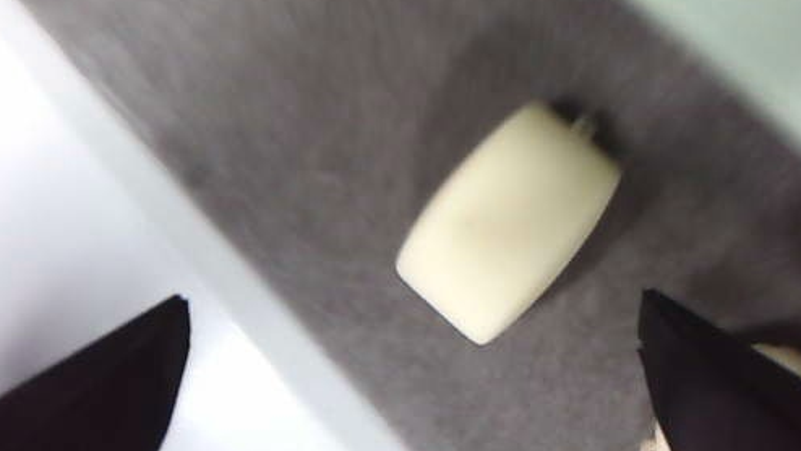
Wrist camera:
1. Euclidean distance, fingertips → the smooth roll, in cm? Number only.
5.8
